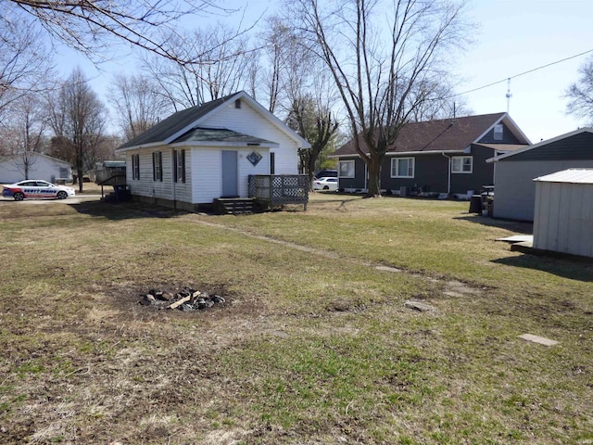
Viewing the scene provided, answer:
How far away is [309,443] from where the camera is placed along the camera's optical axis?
2947mm

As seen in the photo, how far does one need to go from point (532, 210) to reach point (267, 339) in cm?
1439

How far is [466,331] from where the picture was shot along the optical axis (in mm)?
5066

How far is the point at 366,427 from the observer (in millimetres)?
3133

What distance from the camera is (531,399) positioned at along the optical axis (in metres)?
3.56

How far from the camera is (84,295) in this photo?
20.8 feet

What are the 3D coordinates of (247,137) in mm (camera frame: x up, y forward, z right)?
(3457, 19312, -1983)

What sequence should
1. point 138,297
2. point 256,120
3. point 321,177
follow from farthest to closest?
point 321,177 > point 256,120 > point 138,297

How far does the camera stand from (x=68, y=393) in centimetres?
355

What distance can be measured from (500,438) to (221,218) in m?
14.6

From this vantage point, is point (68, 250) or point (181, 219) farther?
point (181, 219)

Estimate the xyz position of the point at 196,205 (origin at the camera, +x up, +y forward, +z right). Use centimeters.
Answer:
(67, 1861, -391)

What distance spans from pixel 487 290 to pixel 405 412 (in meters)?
4.11

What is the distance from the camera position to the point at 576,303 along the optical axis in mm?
6195

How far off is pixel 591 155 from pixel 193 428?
15.7 m

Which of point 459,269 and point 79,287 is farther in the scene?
point 459,269

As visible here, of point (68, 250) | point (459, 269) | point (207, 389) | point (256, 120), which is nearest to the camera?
point (207, 389)

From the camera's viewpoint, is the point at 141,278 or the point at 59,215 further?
the point at 59,215

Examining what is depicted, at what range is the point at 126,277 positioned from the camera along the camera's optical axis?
7.40m

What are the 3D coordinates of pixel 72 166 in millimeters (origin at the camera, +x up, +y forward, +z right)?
(6805, 57500, -27165)

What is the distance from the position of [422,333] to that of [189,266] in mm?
4598

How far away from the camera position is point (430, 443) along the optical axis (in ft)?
9.70

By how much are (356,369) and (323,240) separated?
7832 mm
